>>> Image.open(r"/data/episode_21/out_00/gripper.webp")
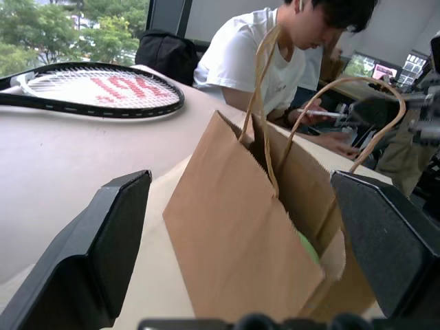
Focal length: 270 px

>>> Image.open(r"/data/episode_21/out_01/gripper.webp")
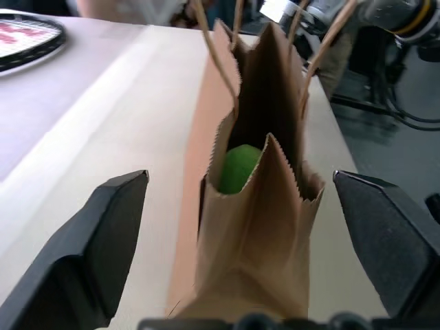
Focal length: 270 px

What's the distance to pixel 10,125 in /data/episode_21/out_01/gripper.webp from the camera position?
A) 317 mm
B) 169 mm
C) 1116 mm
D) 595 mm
A
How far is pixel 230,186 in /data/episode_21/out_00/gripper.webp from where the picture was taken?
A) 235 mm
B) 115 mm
A
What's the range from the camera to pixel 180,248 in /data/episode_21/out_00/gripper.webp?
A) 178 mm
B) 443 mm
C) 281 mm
C
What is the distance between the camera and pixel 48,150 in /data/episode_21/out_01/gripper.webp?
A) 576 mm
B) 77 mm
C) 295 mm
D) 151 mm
C
